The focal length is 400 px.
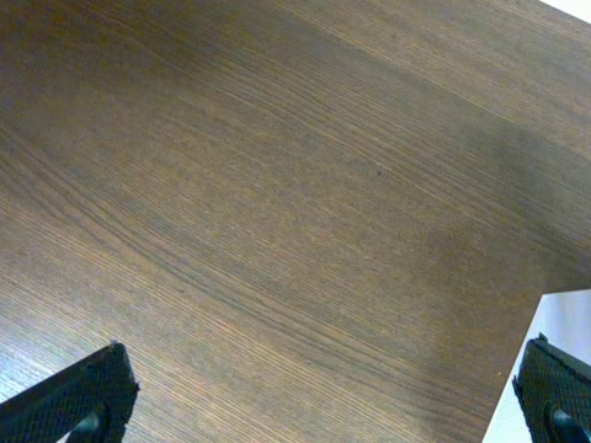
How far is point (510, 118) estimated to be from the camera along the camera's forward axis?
1.180ft

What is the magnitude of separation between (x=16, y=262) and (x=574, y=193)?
47.9 cm

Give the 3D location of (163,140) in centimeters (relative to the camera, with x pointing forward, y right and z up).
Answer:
(36.3, -11.5, 7.1)

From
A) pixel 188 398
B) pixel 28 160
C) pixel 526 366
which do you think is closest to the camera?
pixel 526 366

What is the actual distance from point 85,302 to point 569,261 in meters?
0.403

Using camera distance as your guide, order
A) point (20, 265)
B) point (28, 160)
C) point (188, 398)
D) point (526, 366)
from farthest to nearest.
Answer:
point (28, 160), point (20, 265), point (188, 398), point (526, 366)

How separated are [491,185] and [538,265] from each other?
8.0 centimetres

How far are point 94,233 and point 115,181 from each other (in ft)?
0.153

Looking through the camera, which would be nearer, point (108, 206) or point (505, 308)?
point (505, 308)

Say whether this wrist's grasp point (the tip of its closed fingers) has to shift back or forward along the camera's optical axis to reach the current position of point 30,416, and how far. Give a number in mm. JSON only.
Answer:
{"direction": "back", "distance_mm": 27}

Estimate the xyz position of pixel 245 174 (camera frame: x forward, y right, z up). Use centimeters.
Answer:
(35.3, -4.2, 4.1)

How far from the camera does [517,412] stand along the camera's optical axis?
270 millimetres

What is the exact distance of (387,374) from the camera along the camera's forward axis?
308 millimetres

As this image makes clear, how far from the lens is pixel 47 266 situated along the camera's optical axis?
0.338m

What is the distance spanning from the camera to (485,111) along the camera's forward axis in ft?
1.188

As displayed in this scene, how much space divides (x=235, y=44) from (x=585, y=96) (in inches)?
13.49

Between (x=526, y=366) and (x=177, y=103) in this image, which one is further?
(x=177, y=103)

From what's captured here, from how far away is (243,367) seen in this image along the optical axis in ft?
1.027

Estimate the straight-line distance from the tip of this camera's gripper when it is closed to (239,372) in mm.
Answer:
238

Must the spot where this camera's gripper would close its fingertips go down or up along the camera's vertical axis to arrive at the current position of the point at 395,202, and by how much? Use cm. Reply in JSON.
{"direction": "up", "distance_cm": 5.1}

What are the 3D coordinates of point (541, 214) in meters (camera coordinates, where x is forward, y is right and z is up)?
(0.335, 0.218, 0.006)

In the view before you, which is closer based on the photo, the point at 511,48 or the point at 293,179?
the point at 293,179

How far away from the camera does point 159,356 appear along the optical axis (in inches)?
12.50

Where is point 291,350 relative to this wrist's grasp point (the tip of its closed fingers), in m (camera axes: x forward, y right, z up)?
(0.220, -0.010, -0.067)

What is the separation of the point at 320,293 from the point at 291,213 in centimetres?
7.2

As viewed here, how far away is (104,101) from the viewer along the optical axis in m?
0.374

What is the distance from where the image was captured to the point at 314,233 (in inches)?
13.30
